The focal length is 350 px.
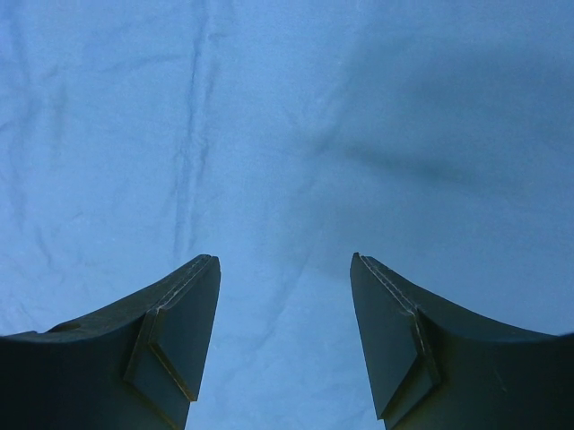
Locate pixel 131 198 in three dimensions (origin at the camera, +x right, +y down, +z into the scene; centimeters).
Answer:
(-11.8, -1.2, 27.1)

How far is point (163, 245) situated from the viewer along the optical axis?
28.1cm

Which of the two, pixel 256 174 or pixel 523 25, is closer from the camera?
pixel 523 25

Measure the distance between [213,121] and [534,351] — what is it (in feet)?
0.728

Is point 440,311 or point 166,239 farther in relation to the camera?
point 166,239

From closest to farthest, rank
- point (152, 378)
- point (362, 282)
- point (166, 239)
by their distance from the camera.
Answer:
point (152, 378), point (362, 282), point (166, 239)

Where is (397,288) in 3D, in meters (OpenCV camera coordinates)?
(0.032, 0.022, 0.101)

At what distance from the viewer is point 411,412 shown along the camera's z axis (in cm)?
8.4

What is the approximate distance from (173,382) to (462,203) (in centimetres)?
20.0

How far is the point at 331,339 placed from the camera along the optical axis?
28.3 centimetres

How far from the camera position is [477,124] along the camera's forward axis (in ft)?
0.673

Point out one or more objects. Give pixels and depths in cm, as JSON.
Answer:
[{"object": "cloth", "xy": [287, 134], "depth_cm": 22.9}]

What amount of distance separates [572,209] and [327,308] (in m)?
0.172

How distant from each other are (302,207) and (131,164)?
131 mm

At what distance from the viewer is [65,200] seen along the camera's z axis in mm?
283

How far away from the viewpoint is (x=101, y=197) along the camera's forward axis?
0.276 meters

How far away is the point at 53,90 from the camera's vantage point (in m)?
0.249

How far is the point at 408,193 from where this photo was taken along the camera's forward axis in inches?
8.99
